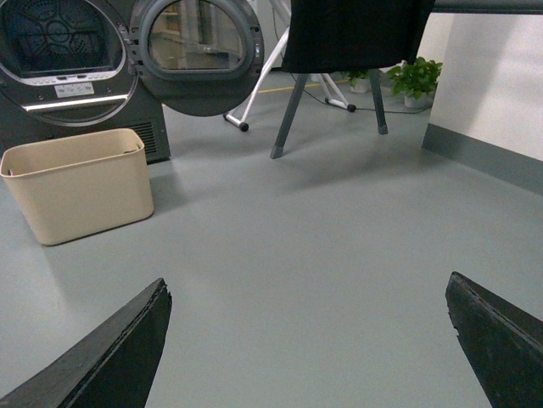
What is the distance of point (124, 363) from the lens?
0.247 ft

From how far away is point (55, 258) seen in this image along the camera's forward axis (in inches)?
36.68

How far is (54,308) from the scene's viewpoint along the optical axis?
0.785 m

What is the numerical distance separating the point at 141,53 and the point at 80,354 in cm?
127.8

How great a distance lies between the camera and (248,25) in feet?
3.851

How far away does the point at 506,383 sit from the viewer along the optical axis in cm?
7.8

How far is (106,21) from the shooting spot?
3.815 ft

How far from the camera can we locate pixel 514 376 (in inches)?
2.96

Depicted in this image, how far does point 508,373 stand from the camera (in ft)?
0.252

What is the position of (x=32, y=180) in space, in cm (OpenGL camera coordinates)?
(-61.7, 7.2, -86.2)

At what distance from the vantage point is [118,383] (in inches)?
2.88

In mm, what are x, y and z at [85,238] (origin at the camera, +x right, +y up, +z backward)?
(-560, -90, -1007)

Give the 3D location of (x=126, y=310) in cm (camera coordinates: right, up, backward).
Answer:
(-3.6, -2.5, -8.4)

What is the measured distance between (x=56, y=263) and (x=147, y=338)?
1.003 meters

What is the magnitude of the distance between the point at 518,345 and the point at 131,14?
1334mm
